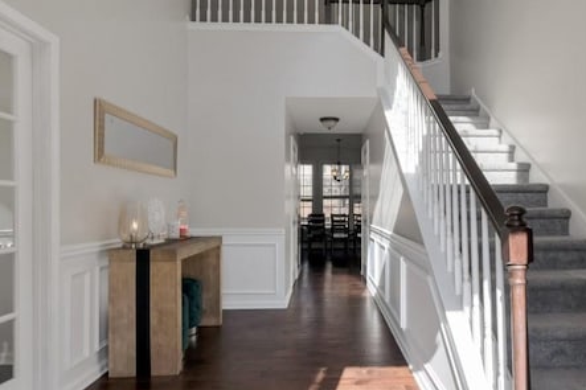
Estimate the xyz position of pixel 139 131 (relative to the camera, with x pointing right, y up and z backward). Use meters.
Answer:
(-1.19, 0.49, -3.49)

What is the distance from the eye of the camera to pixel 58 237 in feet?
8.19

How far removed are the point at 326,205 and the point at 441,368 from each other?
332 inches

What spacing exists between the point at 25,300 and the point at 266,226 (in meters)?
2.47

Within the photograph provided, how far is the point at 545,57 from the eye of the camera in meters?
2.98

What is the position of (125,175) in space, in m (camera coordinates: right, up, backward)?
(-1.21, 0.14, -3.26)

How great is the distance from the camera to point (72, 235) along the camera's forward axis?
2.64m

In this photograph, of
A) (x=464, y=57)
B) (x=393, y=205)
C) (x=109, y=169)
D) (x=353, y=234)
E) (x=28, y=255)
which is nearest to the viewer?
(x=28, y=255)

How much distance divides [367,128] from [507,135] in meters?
2.59

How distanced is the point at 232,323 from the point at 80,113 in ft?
7.37

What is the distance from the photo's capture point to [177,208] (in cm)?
405

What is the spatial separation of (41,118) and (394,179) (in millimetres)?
2591

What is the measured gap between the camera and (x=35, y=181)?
2448 mm

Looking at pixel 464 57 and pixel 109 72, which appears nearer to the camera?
pixel 109 72

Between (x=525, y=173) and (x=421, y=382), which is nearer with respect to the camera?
(x=421, y=382)

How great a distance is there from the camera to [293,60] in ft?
14.9

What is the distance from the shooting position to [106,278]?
9.97ft

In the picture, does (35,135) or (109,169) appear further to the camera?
(109,169)

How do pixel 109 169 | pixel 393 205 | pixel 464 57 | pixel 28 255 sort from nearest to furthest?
pixel 28 255 < pixel 109 169 < pixel 393 205 < pixel 464 57

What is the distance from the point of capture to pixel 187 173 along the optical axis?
4.53m

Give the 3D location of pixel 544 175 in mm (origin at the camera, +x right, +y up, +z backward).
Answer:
(1876, 149, -2970)

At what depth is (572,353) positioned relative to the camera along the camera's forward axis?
5.96 feet

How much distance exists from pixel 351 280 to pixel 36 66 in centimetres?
461
